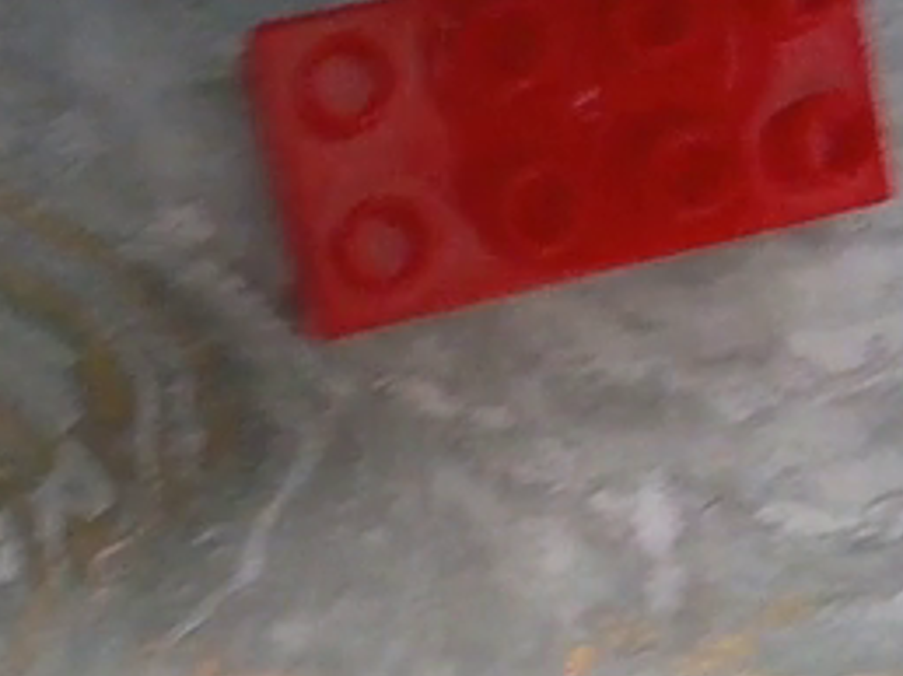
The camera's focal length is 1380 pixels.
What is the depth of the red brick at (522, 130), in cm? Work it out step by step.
Physical size ≈ 6.4 cm
Opposite edges: (267, 188), (868, 52)
Size in the image = sqrt((868 - 267)^2 + (188 - 52)^2) = 616 px
Depth = focal length * physical size / size in the image = 1380 * 6.4 / 616 = 14.3 cm
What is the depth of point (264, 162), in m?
0.153
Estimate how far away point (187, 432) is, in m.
0.156
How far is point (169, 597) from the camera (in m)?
0.158
